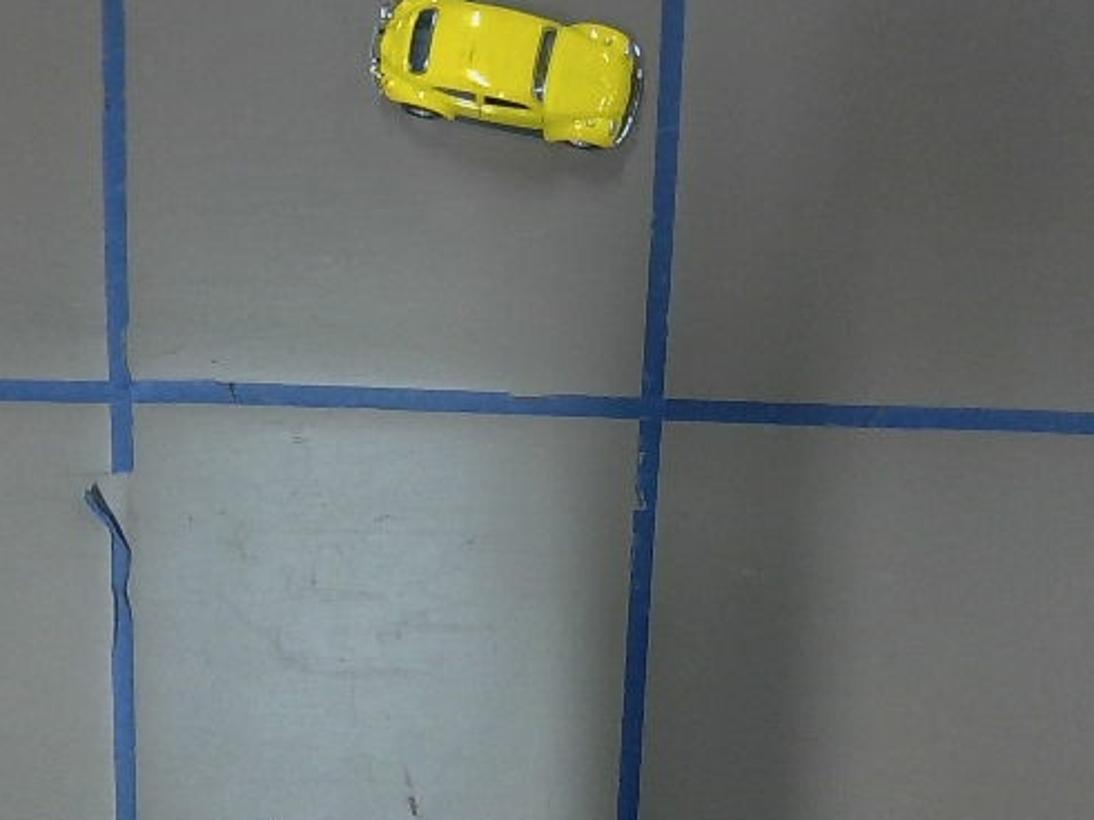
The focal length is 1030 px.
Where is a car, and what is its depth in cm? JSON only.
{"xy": [448, 56], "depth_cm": 42.2}
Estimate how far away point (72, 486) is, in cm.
48.2
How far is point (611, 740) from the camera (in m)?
0.494
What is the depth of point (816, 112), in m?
0.450
